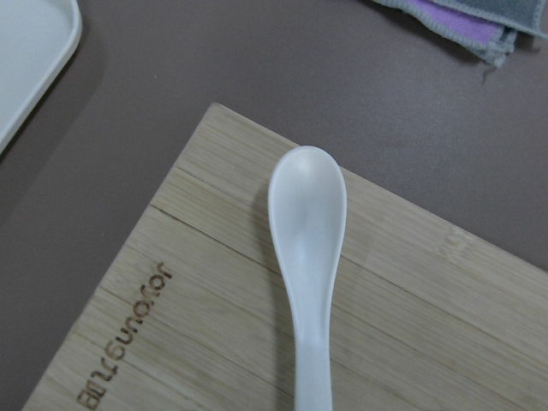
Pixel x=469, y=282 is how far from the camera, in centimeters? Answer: 19.2 centimeters
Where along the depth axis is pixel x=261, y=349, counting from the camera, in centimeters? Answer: 18.2 centimeters
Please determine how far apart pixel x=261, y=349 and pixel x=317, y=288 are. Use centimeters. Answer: 3.9 centimeters
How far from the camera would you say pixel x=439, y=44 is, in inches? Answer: 9.3 inches
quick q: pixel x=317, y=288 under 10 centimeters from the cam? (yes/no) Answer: No
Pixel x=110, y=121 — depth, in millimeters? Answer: 219 millimeters
